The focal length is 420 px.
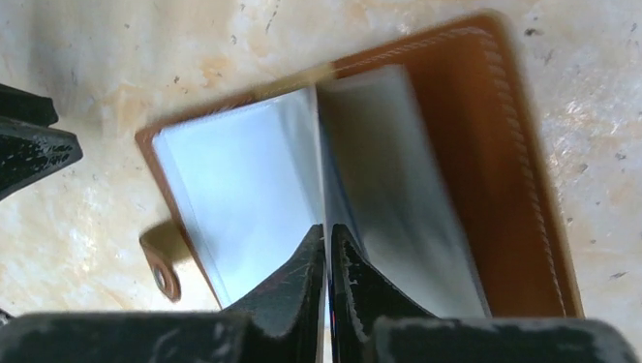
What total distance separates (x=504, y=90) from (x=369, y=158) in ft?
0.164

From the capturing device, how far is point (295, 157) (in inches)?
6.36

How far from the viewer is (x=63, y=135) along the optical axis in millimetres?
169

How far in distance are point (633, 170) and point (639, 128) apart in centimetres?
1.3

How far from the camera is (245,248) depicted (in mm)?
187

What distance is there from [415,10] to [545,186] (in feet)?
0.232

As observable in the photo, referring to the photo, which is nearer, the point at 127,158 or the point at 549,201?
the point at 549,201

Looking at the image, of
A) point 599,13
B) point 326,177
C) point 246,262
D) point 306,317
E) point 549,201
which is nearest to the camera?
point 306,317

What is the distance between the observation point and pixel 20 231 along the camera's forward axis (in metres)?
0.241

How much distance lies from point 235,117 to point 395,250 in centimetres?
8.0

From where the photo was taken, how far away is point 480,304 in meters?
0.155

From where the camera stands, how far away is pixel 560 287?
0.470 ft

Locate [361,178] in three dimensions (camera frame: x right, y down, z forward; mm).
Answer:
(15, -1, 154)

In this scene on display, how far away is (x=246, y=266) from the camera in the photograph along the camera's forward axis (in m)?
0.191

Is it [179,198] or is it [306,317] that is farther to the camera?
[179,198]

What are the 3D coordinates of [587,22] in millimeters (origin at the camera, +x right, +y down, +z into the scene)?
(76, -45, 114)

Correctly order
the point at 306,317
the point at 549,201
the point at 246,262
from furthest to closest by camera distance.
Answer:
1. the point at 246,262
2. the point at 549,201
3. the point at 306,317

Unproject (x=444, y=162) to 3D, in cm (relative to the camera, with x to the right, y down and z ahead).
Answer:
(4.2, -0.7, 14.1)

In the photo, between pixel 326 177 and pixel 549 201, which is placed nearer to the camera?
pixel 549 201

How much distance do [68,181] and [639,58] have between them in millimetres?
240

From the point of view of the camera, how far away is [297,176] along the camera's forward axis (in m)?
0.164

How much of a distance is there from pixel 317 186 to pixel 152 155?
7.8cm

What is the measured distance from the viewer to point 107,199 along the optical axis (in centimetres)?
20.7
